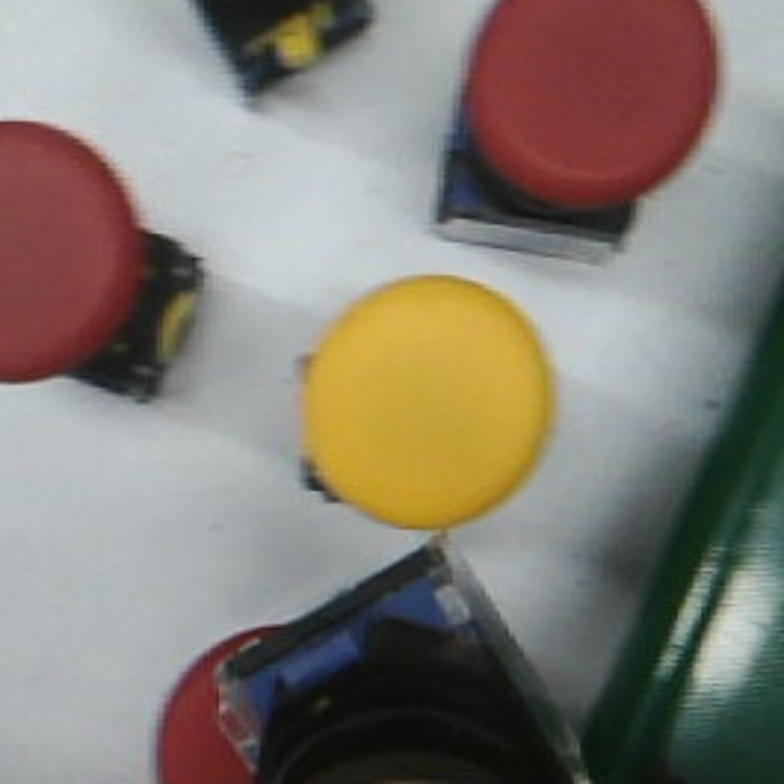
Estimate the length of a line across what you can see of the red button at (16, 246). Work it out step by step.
Actual span ~ 3.7 cm
Opposite edges: (16, 122), (16, 380)
Apparent span = 380 - 122 = 258 px
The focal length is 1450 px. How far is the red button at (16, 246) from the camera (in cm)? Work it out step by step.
Depth = focal length * actual span / apparent span = 1450 * 3.7 / 258 = 20.8 cm
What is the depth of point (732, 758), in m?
0.23
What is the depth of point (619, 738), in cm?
22.7
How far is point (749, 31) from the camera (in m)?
0.29
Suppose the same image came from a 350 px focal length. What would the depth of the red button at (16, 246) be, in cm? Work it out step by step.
Depth = focal length * actual span / apparent span = 350 * 3.7 / 258 = 5.0 cm
